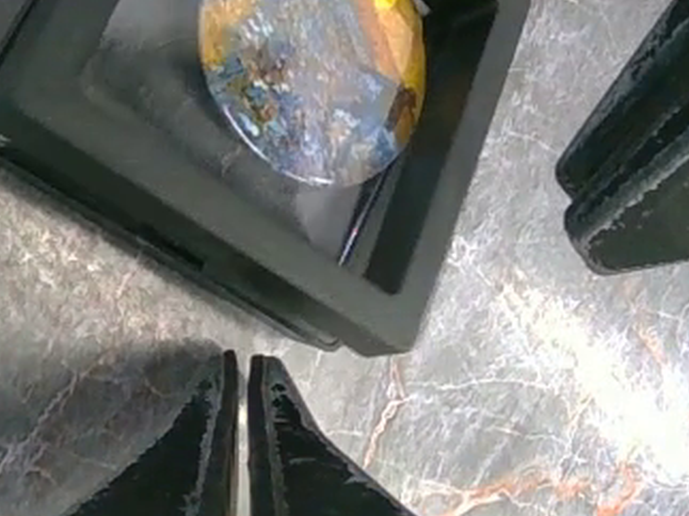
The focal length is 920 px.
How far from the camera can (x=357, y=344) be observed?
142 millimetres

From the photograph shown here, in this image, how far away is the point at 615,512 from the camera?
20.9 cm

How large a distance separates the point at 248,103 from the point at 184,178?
2.2cm

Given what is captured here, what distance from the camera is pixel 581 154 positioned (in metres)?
0.12

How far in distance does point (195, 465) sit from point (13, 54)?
0.178 ft

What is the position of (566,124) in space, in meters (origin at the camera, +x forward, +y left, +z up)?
(0.197, -0.045, 0.028)

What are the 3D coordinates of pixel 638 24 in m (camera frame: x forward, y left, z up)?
(0.208, -0.063, 0.051)

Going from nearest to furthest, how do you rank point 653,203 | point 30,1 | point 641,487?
point 653,203
point 30,1
point 641,487

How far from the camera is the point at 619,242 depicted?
0.11m

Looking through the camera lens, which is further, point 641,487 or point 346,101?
point 641,487

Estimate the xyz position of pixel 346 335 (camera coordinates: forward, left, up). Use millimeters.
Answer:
(141, 0, -12)

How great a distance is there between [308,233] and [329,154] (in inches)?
0.54

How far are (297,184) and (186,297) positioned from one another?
0.084 ft

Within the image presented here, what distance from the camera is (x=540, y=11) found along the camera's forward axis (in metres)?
0.19

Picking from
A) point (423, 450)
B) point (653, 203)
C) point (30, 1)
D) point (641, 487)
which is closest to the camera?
point (653, 203)

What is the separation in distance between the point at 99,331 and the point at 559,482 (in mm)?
108

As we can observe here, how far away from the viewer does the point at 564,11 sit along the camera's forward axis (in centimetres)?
19.5

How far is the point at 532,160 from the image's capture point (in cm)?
19.1

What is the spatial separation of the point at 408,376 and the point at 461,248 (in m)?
0.03

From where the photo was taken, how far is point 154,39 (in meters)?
0.14

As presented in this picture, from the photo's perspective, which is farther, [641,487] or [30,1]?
[641,487]

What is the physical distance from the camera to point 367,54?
0.15 m
